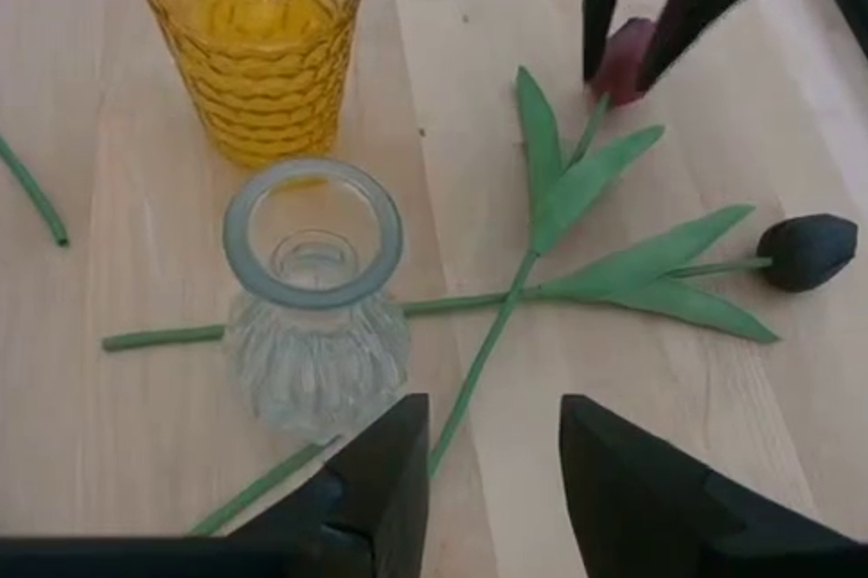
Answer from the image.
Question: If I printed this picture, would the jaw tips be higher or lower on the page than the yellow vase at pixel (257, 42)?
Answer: Lower

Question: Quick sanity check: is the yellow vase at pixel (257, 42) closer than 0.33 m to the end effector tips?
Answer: Yes

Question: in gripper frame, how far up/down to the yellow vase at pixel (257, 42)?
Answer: Up 0.074 m

